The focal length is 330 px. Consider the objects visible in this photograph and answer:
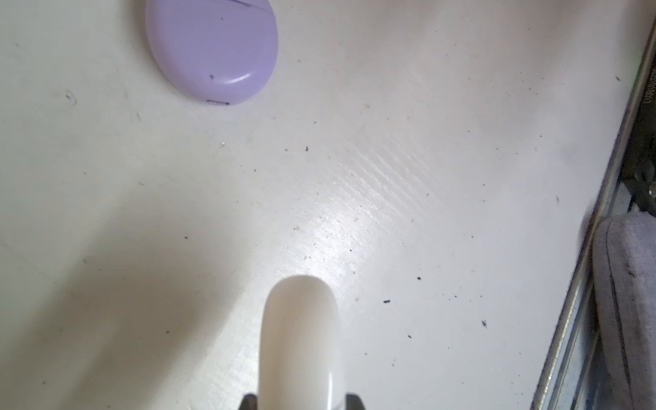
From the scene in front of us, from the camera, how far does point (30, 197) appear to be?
10.5cm

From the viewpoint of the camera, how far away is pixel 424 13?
0.666ft

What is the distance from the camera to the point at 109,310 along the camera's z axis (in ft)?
0.376

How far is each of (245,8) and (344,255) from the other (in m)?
0.109

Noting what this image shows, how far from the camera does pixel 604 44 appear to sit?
0.315 m

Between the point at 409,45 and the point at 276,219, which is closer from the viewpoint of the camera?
the point at 276,219

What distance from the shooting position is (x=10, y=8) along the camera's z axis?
10.5 centimetres

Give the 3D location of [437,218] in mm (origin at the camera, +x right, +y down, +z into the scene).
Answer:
(63, 8, 202)

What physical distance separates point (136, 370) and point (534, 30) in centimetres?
31.7

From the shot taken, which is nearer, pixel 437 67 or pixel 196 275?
pixel 196 275

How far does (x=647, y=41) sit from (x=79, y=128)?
492 millimetres

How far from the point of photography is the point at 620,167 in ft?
1.057

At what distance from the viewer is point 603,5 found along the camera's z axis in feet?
1.035

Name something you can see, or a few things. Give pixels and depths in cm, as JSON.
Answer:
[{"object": "white charging case", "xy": [301, 371], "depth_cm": 7.1}, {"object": "lavender charging case", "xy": [210, 29], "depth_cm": 11.9}]

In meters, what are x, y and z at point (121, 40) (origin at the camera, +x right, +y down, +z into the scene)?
(-0.078, -0.057, 0.122)

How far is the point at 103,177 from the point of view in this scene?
116 mm

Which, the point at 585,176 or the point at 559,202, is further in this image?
the point at 585,176

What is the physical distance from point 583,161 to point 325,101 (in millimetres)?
246
